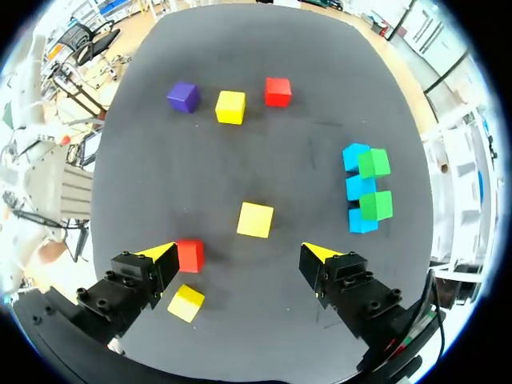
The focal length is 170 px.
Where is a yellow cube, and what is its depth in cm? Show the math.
Pixel: (254, 220)
Endpoints: (239, 217), (271, 223)
Apparent span = √((271 − 239)² + (223 − 217)²) = 33 px
Real span ≈ 3.0 cm
Depth = focal length × real span / apparent span = 170 × 3.0 / 33 = 15.5 cm
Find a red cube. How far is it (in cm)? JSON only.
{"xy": [190, 254], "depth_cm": 15.0}
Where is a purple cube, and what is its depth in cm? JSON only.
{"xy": [182, 96], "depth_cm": 18.0}
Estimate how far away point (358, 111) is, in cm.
21.7
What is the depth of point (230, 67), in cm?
22.4
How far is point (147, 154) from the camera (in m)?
0.197
